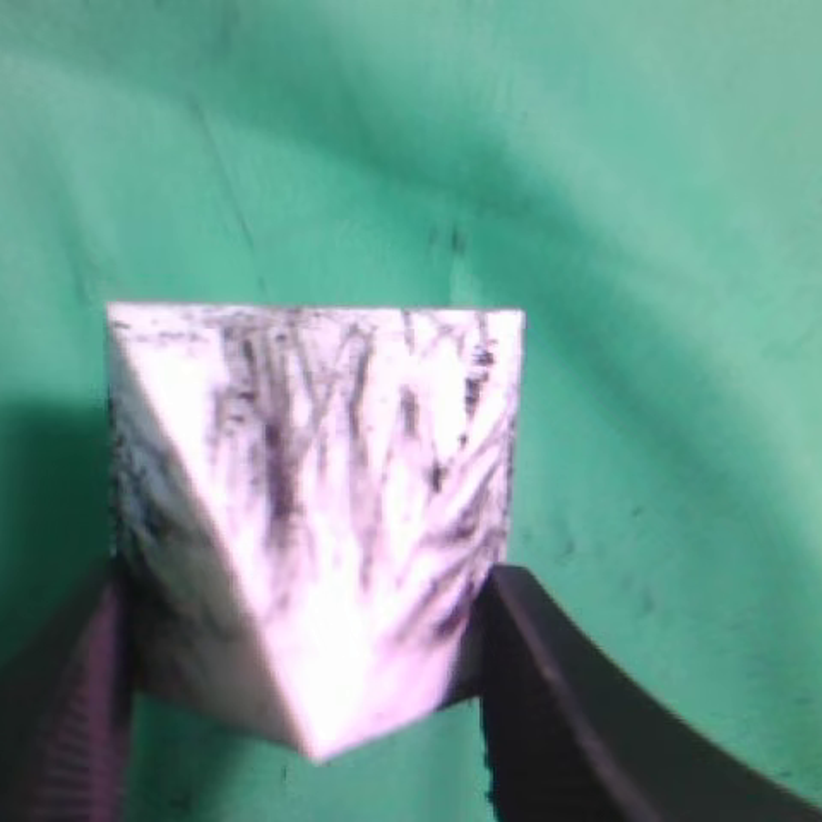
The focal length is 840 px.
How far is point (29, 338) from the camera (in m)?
0.185
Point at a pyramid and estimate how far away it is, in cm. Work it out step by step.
Pixel: (310, 475)
Opposite edges: (307, 755), (316, 309)
Span in the image = √((316 − 307)² + (755 − 309)²) = 446 px
True span ≈ 5.2 cm
Depth = focal length × true span ÷ span in the image = 840 × 5.2 ÷ 446 = 9.8 cm
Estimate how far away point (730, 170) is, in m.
0.181
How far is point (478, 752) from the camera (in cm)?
19.8
